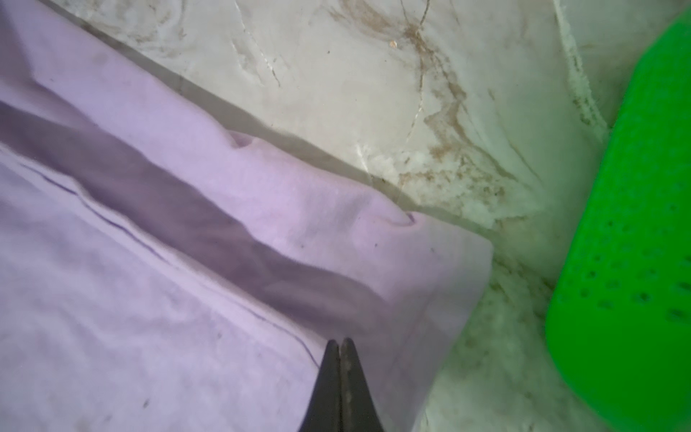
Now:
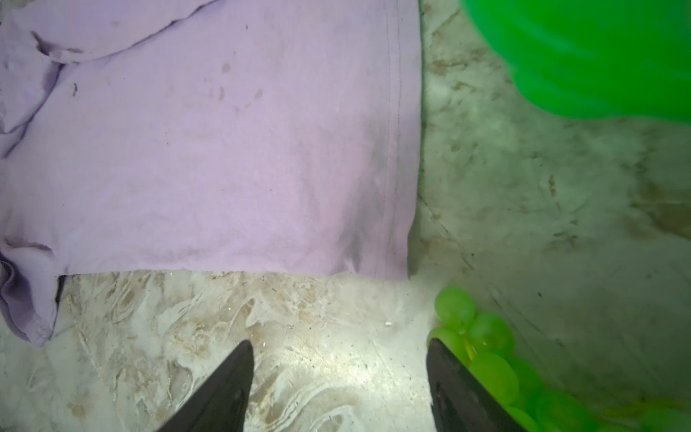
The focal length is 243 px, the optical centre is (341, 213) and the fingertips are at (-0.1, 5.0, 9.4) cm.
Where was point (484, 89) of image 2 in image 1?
[516, 308]
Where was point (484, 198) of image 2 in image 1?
[472, 410]
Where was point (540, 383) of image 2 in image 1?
out of view
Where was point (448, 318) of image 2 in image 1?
out of view
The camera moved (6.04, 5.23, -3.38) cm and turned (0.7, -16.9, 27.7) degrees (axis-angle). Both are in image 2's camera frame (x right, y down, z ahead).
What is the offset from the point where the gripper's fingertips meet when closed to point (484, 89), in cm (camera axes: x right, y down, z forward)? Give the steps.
Same point in image 1: (516, 308)
Lens distortion: small
Corrected for the turn = (516, 308) rotated by (-0.7, 16.9, -27.7) degrees = (698, 199)
Disparity in x = 698 - 484 = 214 px
Pixels from centre = 698 - 341 = 357 px
Depth = (focal length · move right - pixels from centre · move ahead) / disparity = (243 · 6.04 - 357 · (-3.38)) / 214 = (1467.72 - (-1206.66)) / 214 = 2674.38 / 214 = 12.5 cm
Right of the camera ≈ 7.4 cm
Down from the camera ≈ -6.0 cm
From the fingertips = (right, down, depth) - fingertips = (7.4, -6.0, 12.5) - (-0.1, 5.0, 9.4) = (7.5, -11.0, 3.1) cm
If I closed now, would that point be between the fingertips? no
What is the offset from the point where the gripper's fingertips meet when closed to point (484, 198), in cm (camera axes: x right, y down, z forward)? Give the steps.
Same point in image 1: (472, 410)
Lens distortion: small
Corrected for the turn = (472, 410) rotated by (-0.7, 16.9, -27.7) degrees = (703, 348)
Disparity in x = 703 - 484 = 219 px
Pixels from centre = 703 - 341 = 362 px
Depth = (focal length · move right - pixels from centre · move ahead) / disparity = (243 · 6.04 - 362 · (-3.38)) / 219 = (1467.72 - (-1223.56)) / 219 = 2691.28 / 219 = 12.3 cm
Right of the camera = (x - centre x) · depth / focal length = (484 - 341) · 12.3 / 243 = 7.2 cm
Down from the camera = (y - centre y) · depth / focal length = (198 - 213) · 12.3 / 243 = -0.8 cm
From the fingertips = (right, down, depth) - fingertips = (7.2, -0.8, 12.3) - (-0.1, 5.0, 9.4) = (7.3, -5.8, 2.9) cm
If I closed now, would that point be between the fingertips? no
